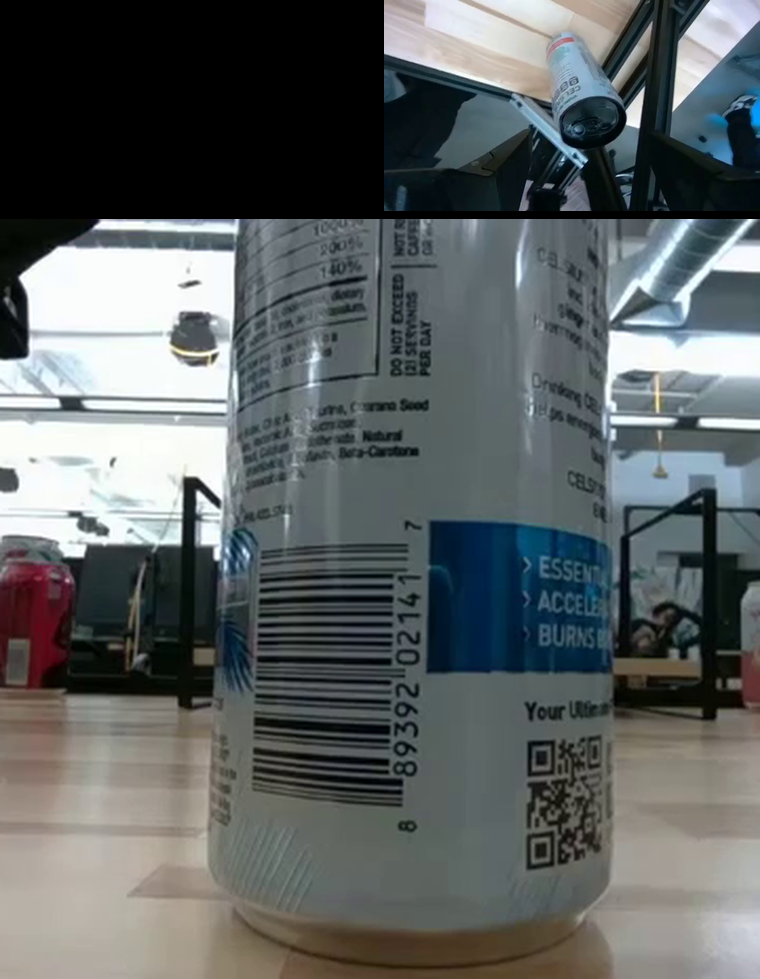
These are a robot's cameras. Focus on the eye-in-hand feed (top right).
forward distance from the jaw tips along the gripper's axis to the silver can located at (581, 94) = 3 cm
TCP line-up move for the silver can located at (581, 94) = 1 cm left, 2 cm up
